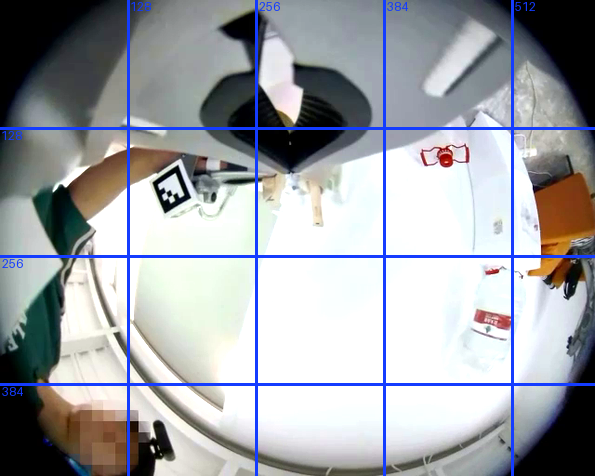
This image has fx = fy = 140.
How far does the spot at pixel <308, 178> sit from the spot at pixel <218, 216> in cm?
43.7 centimetres
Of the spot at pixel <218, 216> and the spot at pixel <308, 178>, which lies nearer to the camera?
the spot at pixel <308, 178>
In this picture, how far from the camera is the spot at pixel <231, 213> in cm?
81.8 centimetres
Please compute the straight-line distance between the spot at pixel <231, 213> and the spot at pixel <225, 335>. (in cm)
77.7 centimetres
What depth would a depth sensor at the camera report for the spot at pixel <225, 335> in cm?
73.4 centimetres
